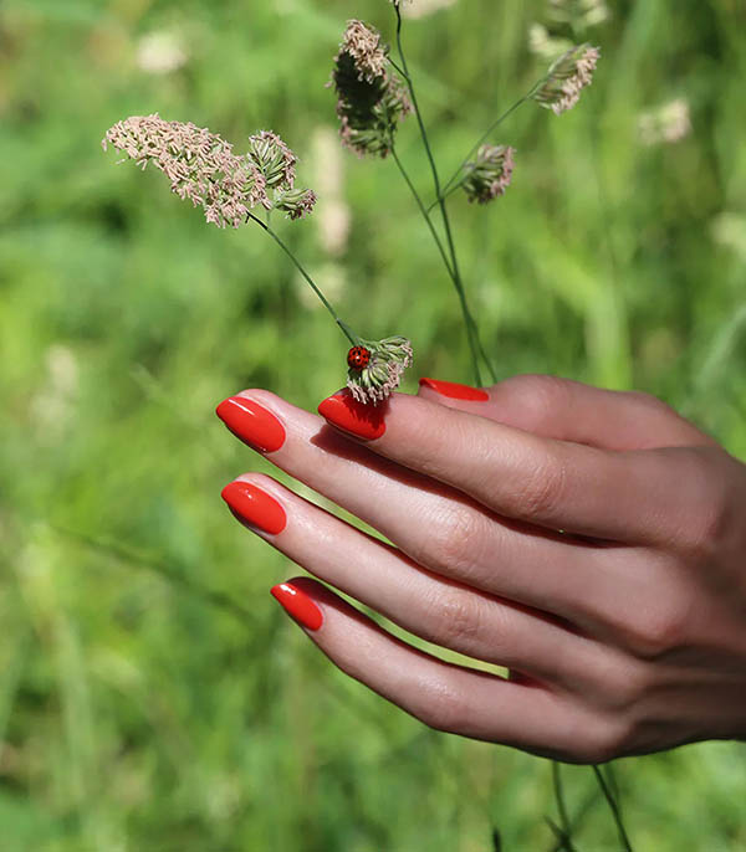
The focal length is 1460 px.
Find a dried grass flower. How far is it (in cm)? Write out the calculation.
Pixel: (213, 168)
Endpoints: (108, 131), (312, 203)
Size in pixels = √((312 - 108)² + (203 - 131)²) = 216 px
Physical size ≈ 4.1 cm
Distance from the camera = focal length × physical size / size in pixels = 1460 × 4.1 / 216 = 27.7 cm
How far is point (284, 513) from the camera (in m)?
0.350
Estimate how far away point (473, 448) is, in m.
0.326
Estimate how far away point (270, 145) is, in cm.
28.2
